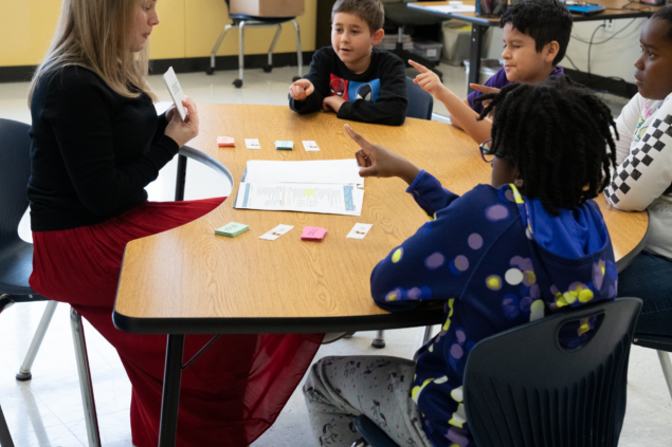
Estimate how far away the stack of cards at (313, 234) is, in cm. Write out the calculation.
Opposite edges: (302, 232), (325, 236)
Real size ≈ 4.4 cm
Size in pixels = √((325 - 302)² + (236 - 232)²) = 23 px
Focal length ≈ 760 px
Depth = focal length · real size / size in pixels = 760 · 4.4 / 23 = 145.4 cm
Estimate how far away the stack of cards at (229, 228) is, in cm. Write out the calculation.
Opposite edges: (214, 233), (248, 226)
Real size ≈ 6.7 cm
Size in pixels = √((248 - 214)² + (233 - 226)²) = 35 px
Depth = focal length · real size / size in pixels = 760 · 6.7 / 35 = 145.5 cm
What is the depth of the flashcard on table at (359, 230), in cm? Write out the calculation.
Opposite edges: (346, 236), (372, 224)
Real size ≈ 5.7 cm
Size in pixels = √((372 - 346)² + (236 - 224)²) = 29 px
Depth = focal length · real size / size in pixels = 760 · 5.7 / 29 = 149.4 cm
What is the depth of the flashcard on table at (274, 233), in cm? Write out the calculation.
Opposite edges: (259, 237), (293, 226)
Real size ≈ 6.9 cm
Size in pixels = √((293 - 259)² + (237 - 226)²) = 36 px
Depth = focal length · real size / size in pixels = 760 · 6.9 / 36 = 145.7 cm
